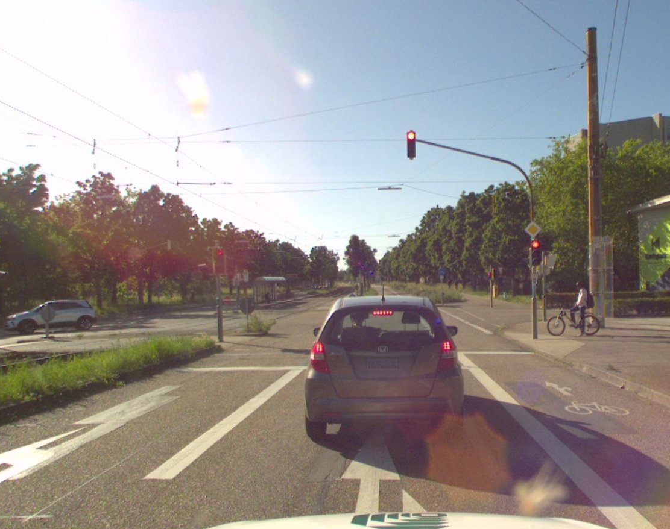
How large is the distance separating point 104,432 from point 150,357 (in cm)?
599

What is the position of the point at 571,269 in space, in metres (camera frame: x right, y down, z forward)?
(21.28, 0.45, 50.42)

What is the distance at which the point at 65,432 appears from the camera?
6806mm

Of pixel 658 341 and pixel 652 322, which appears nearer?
pixel 658 341

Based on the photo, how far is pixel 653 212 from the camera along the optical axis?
158 ft

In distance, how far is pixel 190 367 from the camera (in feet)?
42.2

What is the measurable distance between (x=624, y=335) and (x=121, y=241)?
49338 millimetres

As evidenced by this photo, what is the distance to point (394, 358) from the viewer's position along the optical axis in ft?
19.2

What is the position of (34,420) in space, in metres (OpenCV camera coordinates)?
(-3.76, 1.98, 7.76)

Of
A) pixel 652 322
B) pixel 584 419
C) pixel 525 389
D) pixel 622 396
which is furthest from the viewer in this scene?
pixel 652 322

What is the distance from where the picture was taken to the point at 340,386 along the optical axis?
5.77 m

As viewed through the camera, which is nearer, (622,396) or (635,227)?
(622,396)

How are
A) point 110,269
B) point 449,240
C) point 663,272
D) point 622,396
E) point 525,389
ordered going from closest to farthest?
point 622,396 < point 525,389 < point 663,272 < point 110,269 < point 449,240

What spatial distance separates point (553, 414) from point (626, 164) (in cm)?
4959

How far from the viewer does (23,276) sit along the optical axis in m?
46.6

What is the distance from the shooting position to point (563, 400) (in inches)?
307

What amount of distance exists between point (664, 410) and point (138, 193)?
235 feet

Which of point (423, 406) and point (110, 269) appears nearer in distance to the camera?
point (423, 406)

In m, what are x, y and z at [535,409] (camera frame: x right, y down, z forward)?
(2.65, 1.88, 7.36)

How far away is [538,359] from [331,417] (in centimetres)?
860

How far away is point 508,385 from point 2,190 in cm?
4296

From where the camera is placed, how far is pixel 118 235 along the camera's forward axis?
57710mm

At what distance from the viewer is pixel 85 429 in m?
6.96
